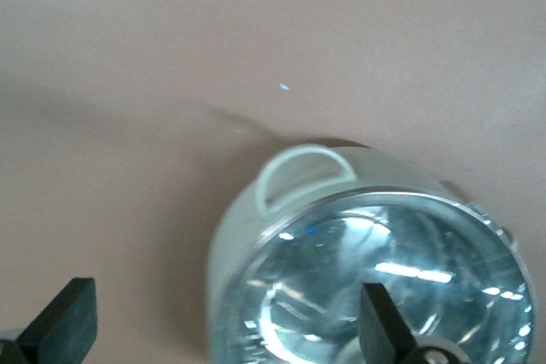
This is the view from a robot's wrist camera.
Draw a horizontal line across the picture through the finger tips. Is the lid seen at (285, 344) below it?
yes
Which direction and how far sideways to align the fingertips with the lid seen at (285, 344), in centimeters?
right: 3.5
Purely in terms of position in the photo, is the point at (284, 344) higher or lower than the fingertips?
lower
